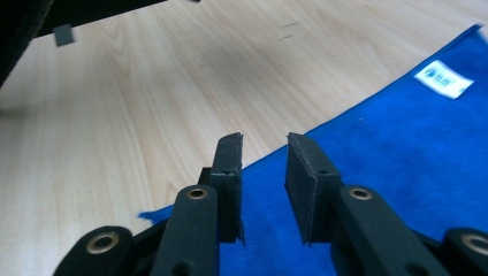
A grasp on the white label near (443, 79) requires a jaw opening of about 0.022 m.
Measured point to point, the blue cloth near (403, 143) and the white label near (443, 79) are 0.077 m apart.
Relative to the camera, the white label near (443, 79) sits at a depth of 0.208 m.
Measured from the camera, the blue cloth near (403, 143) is 0.183 m away.
